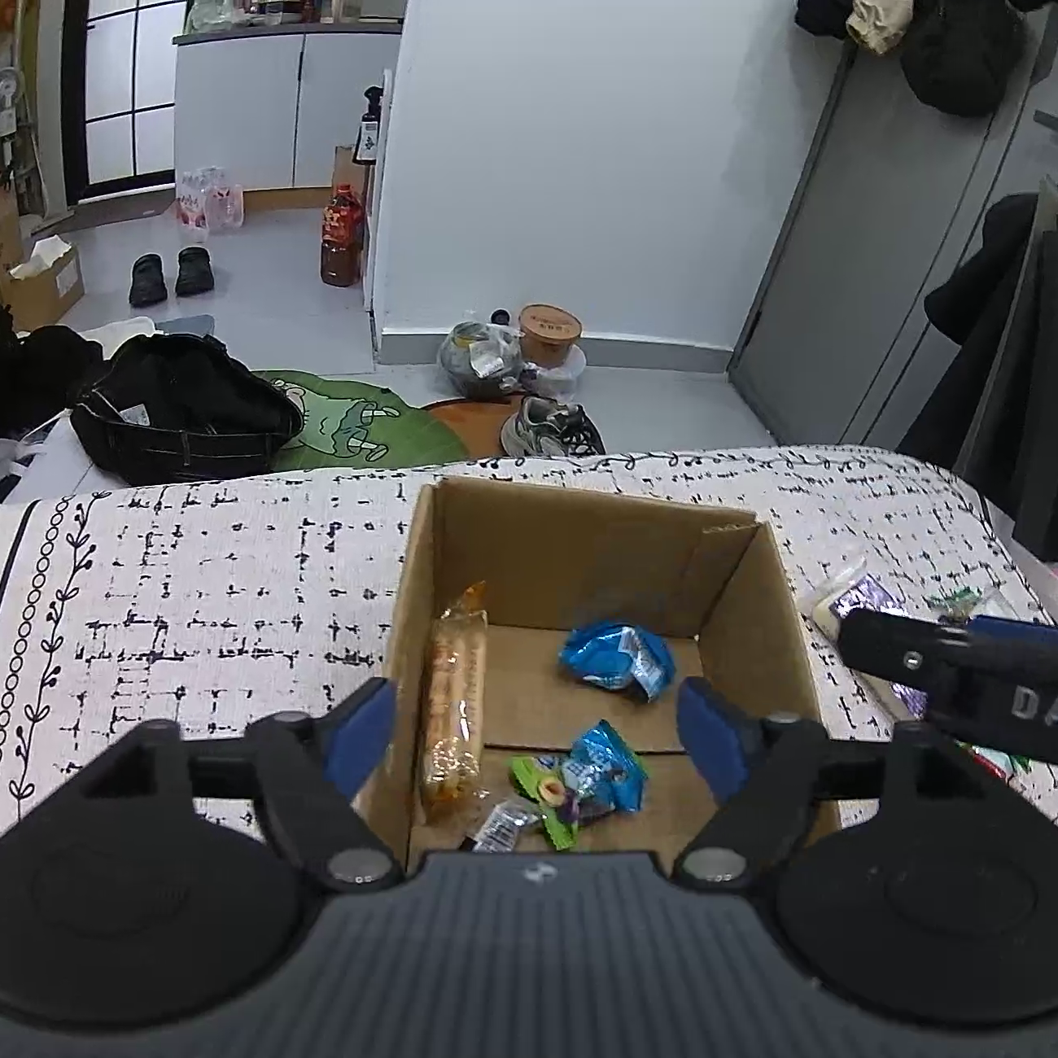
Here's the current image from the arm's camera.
Operator: If you pull the open cardboard box @ [740, 595] toward the centre of the photo, on which side of it are you, left or right?
Robot: left
Operator: Which side of the frame, right or left, is free of the black bag @ [186, 416]?
Robot: right
Operator: To push the long orange snack bar toward the blue packet @ [618, 657], should I put my hand on the left or right side of the long orange snack bar, as seen from the camera?
Robot: left
